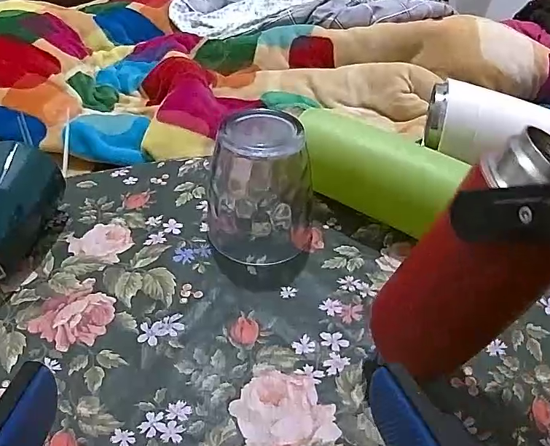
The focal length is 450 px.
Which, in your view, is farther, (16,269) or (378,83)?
(378,83)

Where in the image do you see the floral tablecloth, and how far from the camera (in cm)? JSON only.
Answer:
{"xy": [140, 362], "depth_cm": 24.2}

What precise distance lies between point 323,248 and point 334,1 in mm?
723

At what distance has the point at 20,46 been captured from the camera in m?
0.657

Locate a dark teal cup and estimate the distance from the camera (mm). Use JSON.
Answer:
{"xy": [6, 209], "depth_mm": 264}

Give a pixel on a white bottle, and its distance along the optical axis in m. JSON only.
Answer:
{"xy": [505, 122], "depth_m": 0.321}

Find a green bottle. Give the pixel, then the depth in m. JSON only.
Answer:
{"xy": [381, 169], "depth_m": 0.302}

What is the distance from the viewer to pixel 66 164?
0.524 m

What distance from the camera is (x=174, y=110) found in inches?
23.14

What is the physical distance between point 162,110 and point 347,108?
0.284 metres

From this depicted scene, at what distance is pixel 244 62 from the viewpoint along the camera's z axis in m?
0.782

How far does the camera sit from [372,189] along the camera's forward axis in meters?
0.306

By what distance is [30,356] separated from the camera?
0.778 ft

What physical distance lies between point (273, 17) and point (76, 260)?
29.13 inches

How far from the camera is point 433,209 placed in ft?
0.935

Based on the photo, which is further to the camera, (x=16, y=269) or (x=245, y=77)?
(x=245, y=77)

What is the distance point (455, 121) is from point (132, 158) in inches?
16.25

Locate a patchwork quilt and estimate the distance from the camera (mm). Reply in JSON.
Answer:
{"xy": [140, 71], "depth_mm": 771}

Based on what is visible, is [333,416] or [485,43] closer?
[333,416]

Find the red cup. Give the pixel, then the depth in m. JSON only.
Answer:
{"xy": [468, 282], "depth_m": 0.163}

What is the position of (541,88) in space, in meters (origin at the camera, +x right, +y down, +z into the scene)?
(0.510, -0.256, 0.712)

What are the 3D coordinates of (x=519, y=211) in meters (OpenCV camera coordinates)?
(0.079, -0.005, 0.130)

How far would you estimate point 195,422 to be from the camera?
0.216 meters
